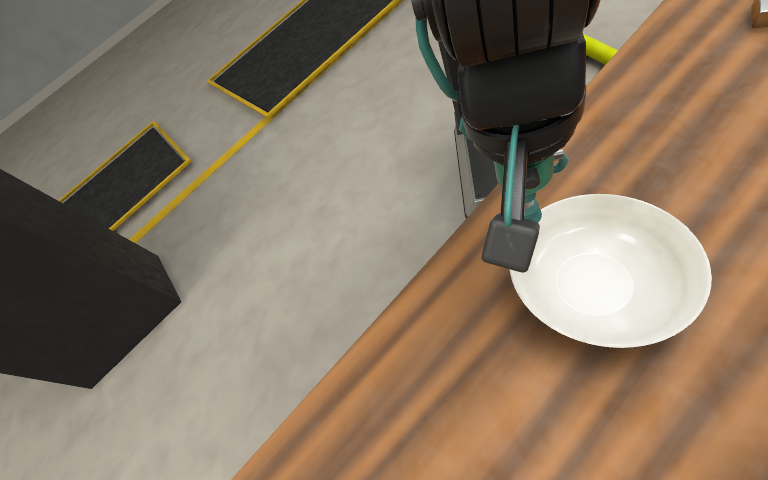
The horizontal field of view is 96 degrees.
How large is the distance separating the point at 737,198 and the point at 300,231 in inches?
66.00

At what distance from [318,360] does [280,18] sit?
3461mm

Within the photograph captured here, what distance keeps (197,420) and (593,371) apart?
5.338 feet

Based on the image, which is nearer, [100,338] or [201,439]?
[201,439]

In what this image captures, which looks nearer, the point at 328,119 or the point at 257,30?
the point at 328,119

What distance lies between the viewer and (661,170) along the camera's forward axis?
0.408 m

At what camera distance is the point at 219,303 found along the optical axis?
1.769 meters

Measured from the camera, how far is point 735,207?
0.359 metres

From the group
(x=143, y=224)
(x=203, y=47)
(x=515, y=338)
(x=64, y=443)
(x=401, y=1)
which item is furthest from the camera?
(x=203, y=47)

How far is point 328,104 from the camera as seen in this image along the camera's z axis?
2.384 m

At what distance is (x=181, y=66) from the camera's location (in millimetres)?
3926

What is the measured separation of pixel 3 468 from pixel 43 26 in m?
7.045

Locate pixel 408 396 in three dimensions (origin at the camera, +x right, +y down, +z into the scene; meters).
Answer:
(0.027, 0.171, 0.378)

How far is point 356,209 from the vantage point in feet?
5.795

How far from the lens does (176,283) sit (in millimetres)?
1974

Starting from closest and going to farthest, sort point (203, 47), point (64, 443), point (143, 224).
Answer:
1. point (64, 443)
2. point (143, 224)
3. point (203, 47)

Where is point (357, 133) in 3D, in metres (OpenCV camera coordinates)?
(-0.160, -0.644, 2.095)

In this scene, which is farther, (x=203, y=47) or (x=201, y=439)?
(x=203, y=47)

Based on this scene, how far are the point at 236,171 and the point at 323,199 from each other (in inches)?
33.67

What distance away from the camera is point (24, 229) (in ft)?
4.283

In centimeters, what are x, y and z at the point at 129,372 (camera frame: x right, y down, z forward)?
(-128.1, 66.7, 174.4)

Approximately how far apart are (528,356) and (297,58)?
312.2cm

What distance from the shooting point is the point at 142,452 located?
58.04 inches
